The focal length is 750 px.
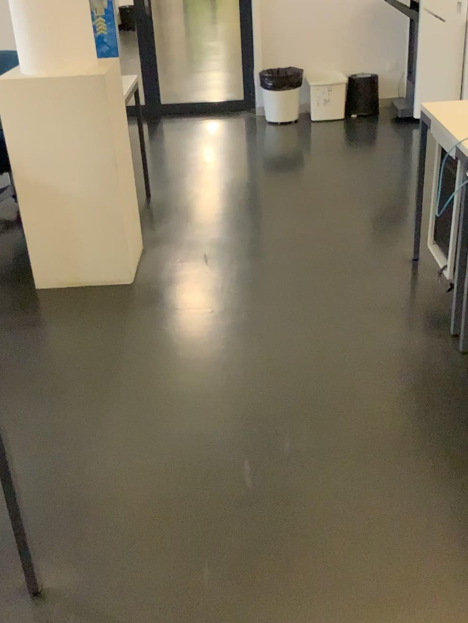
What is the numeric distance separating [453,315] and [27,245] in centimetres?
195

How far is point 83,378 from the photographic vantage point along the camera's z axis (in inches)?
111

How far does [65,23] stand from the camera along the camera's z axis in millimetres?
3185

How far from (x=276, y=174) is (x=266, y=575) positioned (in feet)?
11.4

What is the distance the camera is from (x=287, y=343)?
9.75ft

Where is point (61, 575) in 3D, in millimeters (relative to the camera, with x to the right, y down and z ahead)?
(-442, 681, 1933)

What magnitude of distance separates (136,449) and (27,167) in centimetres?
156

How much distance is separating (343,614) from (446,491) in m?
0.54

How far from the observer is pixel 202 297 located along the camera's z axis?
3391mm

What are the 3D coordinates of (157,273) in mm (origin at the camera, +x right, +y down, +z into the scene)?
(-374, -186, 3667)

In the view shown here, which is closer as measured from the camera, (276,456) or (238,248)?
(276,456)

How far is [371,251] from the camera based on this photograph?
3.76 metres

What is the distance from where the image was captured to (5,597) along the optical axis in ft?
6.16

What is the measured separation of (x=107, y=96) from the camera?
3237 mm

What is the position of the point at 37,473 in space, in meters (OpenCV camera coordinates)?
(-0.60, 0.50, 2.30)

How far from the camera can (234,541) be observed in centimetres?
202

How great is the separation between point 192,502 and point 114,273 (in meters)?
1.65

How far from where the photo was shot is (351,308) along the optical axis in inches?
127

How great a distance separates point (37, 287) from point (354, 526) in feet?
6.90

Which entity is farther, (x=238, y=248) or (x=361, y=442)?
(x=238, y=248)
